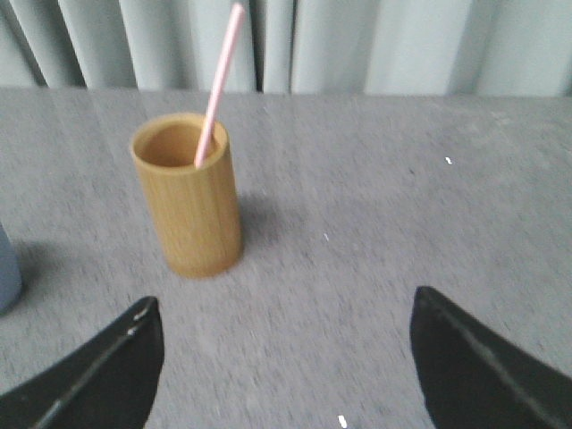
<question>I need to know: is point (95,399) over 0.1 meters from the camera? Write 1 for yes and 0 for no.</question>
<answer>0</answer>
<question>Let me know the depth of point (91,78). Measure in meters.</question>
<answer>0.701 meters.</answer>
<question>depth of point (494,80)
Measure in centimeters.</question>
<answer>67.5 centimeters.</answer>
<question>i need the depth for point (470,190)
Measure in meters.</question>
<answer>0.504 meters.</answer>
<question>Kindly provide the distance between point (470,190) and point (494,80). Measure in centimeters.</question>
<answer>26.6 centimeters.</answer>
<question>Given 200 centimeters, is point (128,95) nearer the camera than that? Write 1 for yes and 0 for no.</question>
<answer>1</answer>
